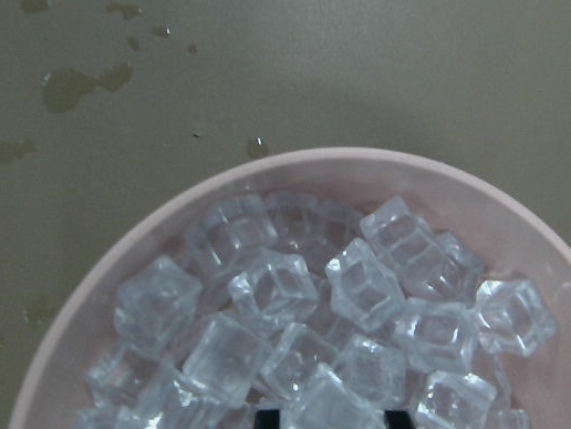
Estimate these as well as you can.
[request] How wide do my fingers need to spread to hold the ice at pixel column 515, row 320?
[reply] 27 mm
